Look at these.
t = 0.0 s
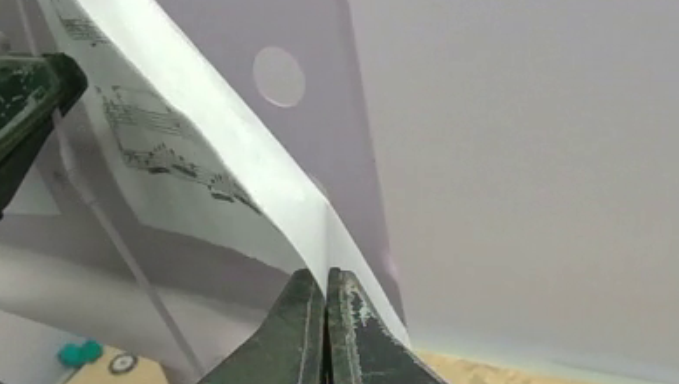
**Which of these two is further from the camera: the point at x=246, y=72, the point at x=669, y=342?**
The point at x=669, y=342

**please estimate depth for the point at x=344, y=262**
14.2 cm

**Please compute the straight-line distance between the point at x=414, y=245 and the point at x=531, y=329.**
16.2 cm

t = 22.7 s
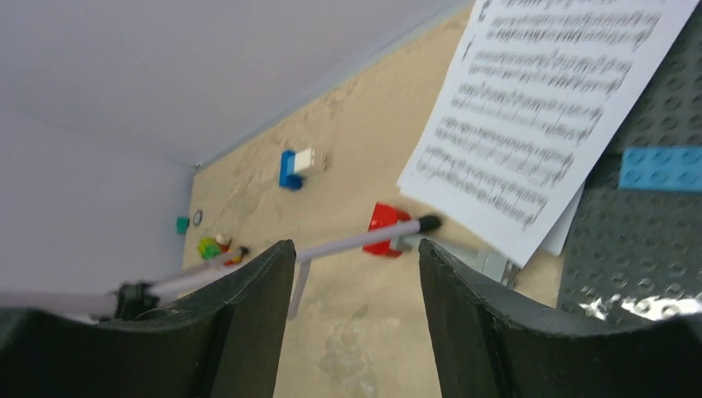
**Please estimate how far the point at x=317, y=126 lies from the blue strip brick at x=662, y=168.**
47.7 cm

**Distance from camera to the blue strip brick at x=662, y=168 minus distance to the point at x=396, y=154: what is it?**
-21.9 cm

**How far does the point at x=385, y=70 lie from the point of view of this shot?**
54.0 cm

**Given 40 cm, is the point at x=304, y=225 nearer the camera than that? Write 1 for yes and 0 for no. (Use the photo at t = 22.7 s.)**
0

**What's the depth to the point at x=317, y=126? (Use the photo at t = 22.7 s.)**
62.2 cm

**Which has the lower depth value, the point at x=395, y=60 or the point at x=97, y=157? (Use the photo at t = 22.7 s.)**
The point at x=395, y=60

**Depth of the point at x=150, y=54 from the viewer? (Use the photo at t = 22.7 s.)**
58.8 cm

